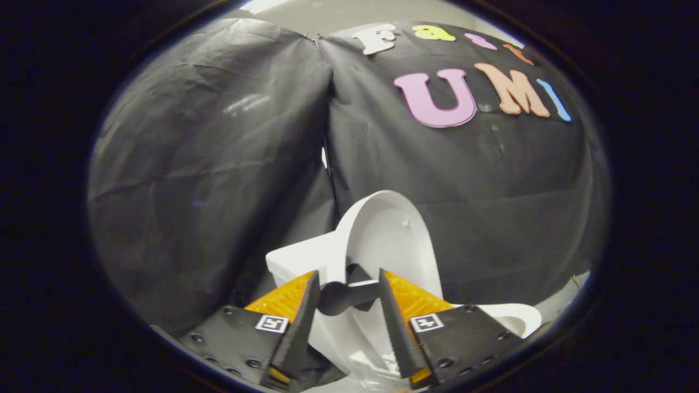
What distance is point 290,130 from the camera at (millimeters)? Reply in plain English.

The distance from the camera to point 290,130 is 506 millimeters.

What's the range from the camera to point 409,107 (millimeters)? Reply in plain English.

Measured from the camera, point 409,107 is 580 millimeters away.

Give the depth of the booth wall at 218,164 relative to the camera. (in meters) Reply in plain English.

The booth wall at 218,164 is at a depth of 0.35 meters.

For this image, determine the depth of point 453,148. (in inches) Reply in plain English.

The depth of point 453,148 is 21 inches.

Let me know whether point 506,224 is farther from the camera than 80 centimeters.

no

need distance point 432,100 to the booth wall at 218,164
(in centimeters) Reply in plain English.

The 3D distance between point 432,100 and the booth wall at 218,164 comes to 75 centimeters.

